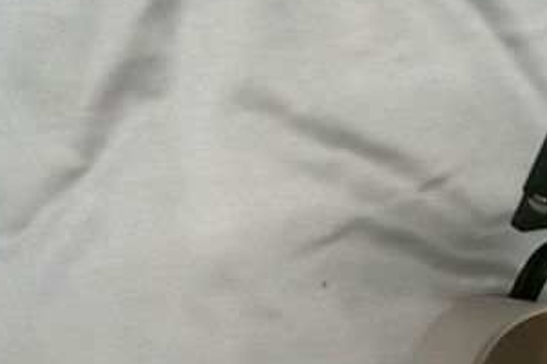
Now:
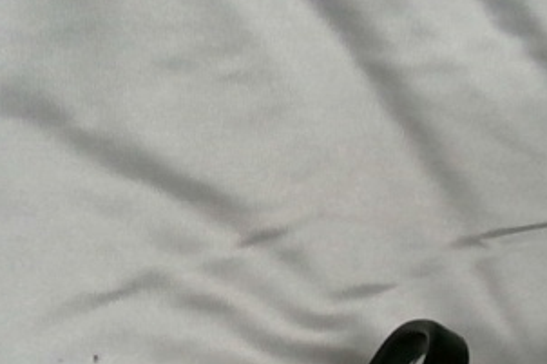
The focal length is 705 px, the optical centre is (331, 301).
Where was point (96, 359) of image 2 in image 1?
[325, 285]
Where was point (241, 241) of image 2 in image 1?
[419, 188]
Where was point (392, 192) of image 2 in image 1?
[526, 138]
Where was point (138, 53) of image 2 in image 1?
[331, 49]
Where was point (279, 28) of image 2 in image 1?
[433, 15]
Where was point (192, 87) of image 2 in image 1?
[373, 72]
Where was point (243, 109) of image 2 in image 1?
[412, 85]
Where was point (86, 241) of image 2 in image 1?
[309, 199]
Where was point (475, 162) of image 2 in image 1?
out of view
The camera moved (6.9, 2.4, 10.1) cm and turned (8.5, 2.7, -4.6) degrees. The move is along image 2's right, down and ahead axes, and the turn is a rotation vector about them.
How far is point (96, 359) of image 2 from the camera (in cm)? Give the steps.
Same point in image 1: (325, 285)
Lens distortion: small
With the camera's turn undone = (325, 285) rotated by (-8.5, -2.7, 4.6) degrees = (289, 388)
Shift in x = 289 - 96 = 193 px
Pixels from centre = 289 - 331 = -42 px
Depth = (focal length * move right - pixels from centre * move ahead) / shift = (705 * 6.9 - (-42) * 10.1) / 193 = (4864.5 - (-424.2)) / 193 = 5288.7 / 193 = 27.4 cm
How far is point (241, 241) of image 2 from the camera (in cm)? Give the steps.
Same point in image 1: (419, 188)
Lens distortion: small
With the camera's turn undone = (419, 188) rotated by (-8.5, -2.7, 4.6) degrees = (389, 300)
Shift in x = 389 - 241 = 148 px
Pixels from centre = 389 - 331 = 58 px
Depth = (focal length * move right - pixels from centre * move ahead) / shift = (705 * 6.9 - 58 * 10.1) / 148 = (4864.5 - 585.8) / 148 = 4278.7 / 148 = 28.9 cm
